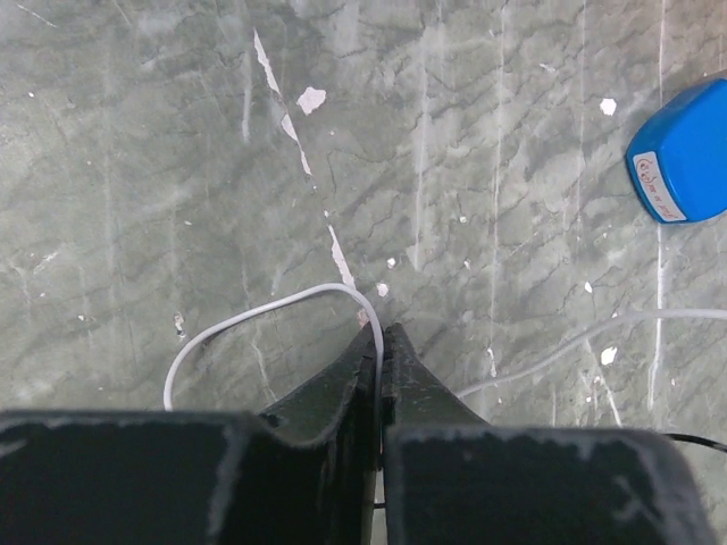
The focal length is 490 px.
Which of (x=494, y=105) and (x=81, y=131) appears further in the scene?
(x=494, y=105)

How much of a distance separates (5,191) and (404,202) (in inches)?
4.09

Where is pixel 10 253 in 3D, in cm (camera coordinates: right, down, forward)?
(-8.5, -0.5, 12.5)

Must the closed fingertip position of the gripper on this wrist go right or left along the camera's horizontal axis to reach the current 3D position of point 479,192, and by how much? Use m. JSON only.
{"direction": "right", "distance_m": 0.033}

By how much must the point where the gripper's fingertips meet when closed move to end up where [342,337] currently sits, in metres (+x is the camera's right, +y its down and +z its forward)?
(-0.012, 0.001, 0.001)

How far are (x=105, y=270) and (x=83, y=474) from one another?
11.0 centimetres

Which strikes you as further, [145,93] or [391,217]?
[391,217]

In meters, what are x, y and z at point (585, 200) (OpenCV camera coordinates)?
(0.082, -0.027, 0.175)

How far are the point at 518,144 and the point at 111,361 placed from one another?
141 millimetres

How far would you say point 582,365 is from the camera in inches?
7.00

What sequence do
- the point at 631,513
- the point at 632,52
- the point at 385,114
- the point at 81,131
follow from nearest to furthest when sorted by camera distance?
1. the point at 631,513
2. the point at 81,131
3. the point at 385,114
4. the point at 632,52

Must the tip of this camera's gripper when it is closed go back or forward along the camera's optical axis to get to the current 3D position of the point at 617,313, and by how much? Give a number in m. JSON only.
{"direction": "forward", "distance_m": 0.033}

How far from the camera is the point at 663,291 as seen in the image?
0.189 m

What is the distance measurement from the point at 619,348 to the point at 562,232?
53 mm

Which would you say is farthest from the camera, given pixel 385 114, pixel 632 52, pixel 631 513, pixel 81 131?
pixel 632 52

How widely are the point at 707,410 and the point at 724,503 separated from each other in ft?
0.151

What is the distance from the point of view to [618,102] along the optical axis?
0.178 metres

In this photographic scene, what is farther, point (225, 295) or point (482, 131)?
point (482, 131)

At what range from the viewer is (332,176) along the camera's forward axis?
0.484ft

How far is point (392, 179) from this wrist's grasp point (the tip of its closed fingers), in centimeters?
4.7

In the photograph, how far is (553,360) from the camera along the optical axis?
0.174 metres

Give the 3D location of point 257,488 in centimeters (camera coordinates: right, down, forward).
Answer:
(-0.7, 1.5, 3.5)

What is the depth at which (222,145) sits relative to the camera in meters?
0.138

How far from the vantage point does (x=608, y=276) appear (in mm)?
180

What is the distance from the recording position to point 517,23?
16.4 cm

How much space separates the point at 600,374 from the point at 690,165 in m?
0.083

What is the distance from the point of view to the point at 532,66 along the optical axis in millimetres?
167
